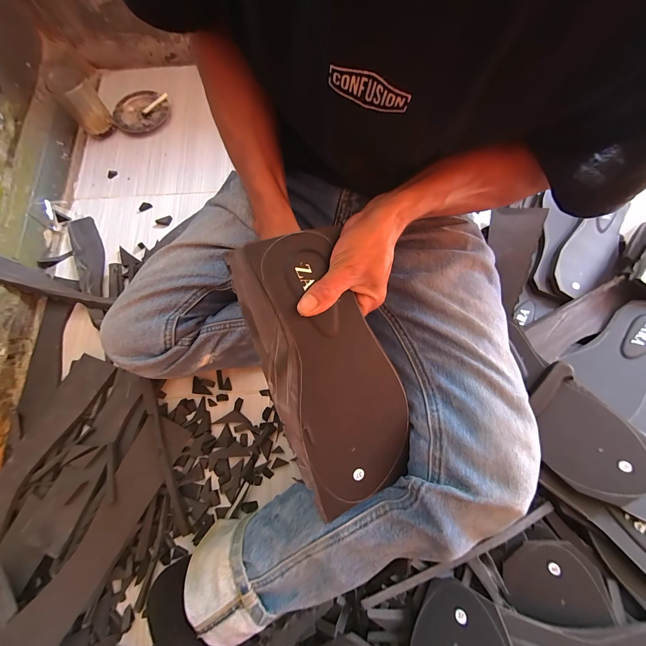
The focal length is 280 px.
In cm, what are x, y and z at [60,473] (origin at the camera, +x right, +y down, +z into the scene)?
(-36.3, 20.8, 39.1)

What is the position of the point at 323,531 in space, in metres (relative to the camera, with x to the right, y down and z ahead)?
(0.001, 0.199, 0.269)

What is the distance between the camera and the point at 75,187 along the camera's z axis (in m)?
0.56

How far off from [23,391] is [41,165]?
417 mm

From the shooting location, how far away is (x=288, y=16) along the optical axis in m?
0.25

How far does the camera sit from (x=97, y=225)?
0.54 m

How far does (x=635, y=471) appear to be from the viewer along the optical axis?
316 millimetres

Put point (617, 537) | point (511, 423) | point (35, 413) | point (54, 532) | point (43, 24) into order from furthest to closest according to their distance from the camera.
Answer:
1. point (43, 24)
2. point (35, 413)
3. point (54, 532)
4. point (617, 537)
5. point (511, 423)

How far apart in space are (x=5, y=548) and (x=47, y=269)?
16.47 inches

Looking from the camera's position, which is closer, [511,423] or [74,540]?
[511,423]

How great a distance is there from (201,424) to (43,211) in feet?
1.61

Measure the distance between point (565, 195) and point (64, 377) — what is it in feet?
2.23

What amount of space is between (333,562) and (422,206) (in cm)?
34.4

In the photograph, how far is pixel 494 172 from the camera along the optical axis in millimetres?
273

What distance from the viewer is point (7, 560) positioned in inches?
13.62

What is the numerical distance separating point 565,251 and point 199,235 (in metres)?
0.57

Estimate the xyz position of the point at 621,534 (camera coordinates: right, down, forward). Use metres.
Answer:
(0.330, 0.234, 0.313)

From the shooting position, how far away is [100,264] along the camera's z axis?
50.6 cm

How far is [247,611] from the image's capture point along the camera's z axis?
0.965 feet

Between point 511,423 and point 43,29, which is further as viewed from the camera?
point 43,29

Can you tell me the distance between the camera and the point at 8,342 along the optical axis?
1.471ft

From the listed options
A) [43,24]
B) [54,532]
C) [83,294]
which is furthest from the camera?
[43,24]

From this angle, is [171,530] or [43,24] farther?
[43,24]
